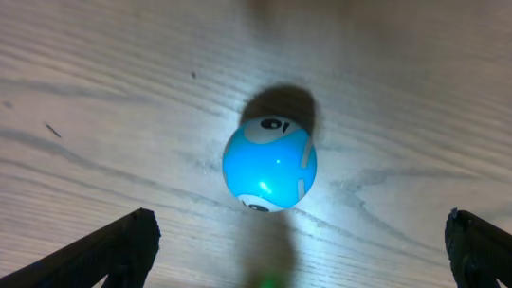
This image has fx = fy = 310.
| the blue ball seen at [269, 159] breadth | 55 mm |
